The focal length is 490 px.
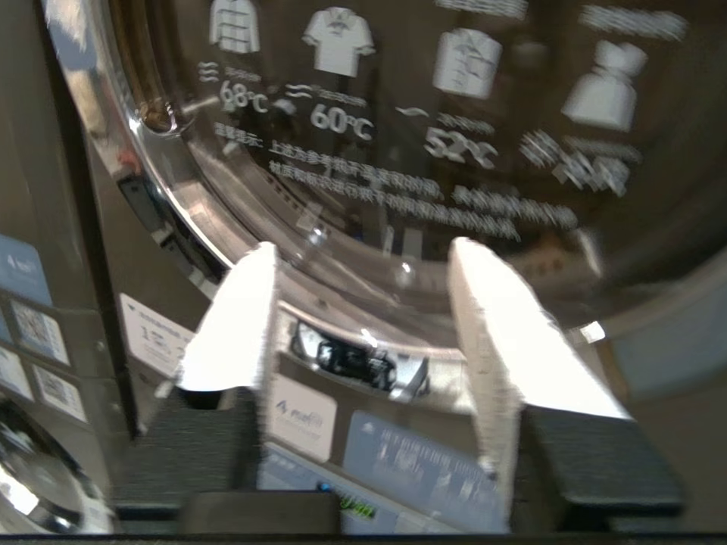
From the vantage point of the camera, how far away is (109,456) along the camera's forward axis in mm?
807

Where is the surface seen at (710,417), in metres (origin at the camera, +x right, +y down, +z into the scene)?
(0.216, 0.091, 0.324)

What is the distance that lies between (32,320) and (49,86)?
0.352 meters

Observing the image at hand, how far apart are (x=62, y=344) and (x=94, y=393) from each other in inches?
3.80

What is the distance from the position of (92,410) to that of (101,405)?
2.3cm

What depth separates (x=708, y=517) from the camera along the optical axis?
0.362 m

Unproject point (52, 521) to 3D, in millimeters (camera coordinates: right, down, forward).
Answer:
(-717, 575, 1071)

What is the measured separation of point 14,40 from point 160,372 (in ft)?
1.257

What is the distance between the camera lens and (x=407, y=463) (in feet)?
1.486

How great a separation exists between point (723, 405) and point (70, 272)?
2.169 feet

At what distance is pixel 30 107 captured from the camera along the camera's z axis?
49.5 centimetres

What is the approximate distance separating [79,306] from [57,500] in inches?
27.11

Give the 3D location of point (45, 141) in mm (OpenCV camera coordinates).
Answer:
(-350, -145, 513)

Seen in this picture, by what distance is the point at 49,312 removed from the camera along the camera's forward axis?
0.641 meters

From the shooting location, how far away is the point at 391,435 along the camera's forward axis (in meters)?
0.442

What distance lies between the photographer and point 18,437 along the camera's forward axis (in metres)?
0.982

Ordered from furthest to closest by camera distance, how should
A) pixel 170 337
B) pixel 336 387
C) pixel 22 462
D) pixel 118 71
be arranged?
pixel 22 462 → pixel 170 337 → pixel 336 387 → pixel 118 71

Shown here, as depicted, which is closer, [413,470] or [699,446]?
[699,446]

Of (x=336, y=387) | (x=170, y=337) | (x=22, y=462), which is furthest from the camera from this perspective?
(x=22, y=462)

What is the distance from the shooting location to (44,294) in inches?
24.58

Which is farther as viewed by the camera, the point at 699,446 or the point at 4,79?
the point at 4,79

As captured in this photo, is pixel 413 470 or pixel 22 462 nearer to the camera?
pixel 413 470

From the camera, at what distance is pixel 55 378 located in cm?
73.1
